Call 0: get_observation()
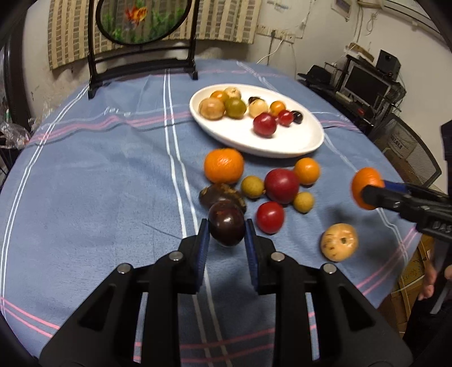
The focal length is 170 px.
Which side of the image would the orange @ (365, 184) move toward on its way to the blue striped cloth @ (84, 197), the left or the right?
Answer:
left
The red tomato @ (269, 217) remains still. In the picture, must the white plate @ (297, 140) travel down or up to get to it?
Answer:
down
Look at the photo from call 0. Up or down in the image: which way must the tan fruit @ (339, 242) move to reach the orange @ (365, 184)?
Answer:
up
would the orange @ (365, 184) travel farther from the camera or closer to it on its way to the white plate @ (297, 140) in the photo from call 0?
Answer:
farther
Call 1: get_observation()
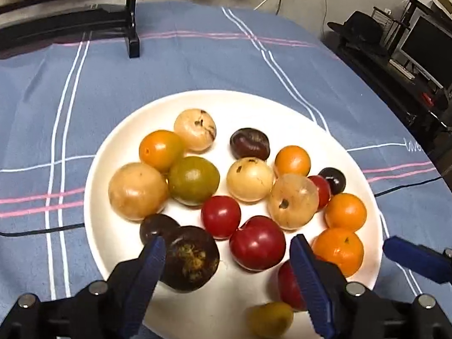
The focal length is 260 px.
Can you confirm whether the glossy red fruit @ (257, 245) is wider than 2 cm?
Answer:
yes
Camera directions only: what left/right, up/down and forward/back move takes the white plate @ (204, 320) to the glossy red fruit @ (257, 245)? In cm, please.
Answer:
right 3.6 / up 5.1 / forward 1.4
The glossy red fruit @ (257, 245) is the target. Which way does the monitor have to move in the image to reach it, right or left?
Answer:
left
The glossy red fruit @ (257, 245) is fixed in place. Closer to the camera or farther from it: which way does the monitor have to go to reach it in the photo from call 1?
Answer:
closer
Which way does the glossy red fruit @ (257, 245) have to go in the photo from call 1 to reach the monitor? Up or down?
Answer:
up
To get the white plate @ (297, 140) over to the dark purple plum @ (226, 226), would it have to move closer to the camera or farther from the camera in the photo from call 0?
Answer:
closer
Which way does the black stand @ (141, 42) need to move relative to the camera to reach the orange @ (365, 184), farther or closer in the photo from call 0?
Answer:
closer
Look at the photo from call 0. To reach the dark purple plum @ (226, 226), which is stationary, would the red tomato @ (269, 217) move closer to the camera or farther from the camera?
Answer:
closer
